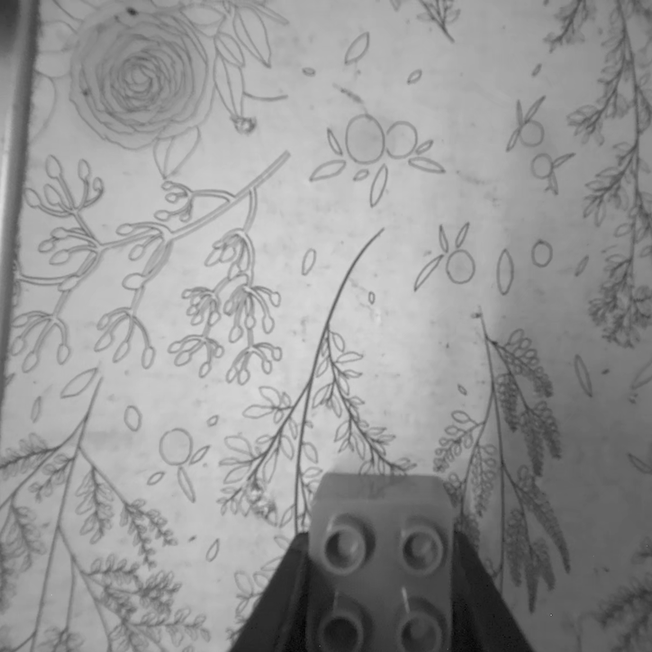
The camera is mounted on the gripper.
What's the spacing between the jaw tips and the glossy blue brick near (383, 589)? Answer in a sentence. Measured at the fingertips, my distance to the glossy blue brick near (383, 589) is 1.5 cm.
